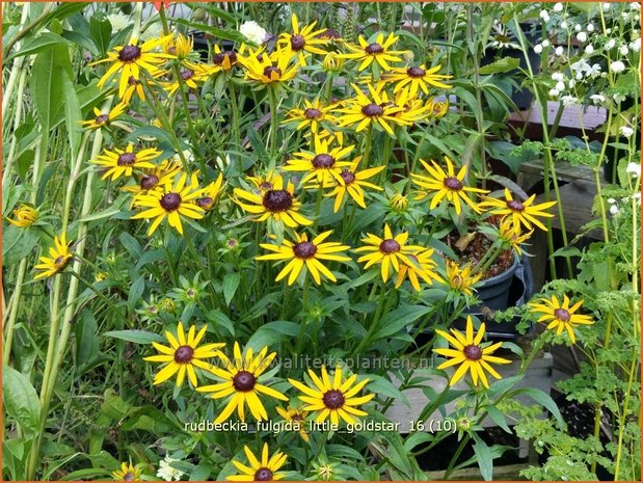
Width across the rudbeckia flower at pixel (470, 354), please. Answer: 6.0 cm
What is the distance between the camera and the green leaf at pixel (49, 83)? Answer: 100.4 cm
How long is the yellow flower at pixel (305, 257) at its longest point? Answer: 6.6 cm
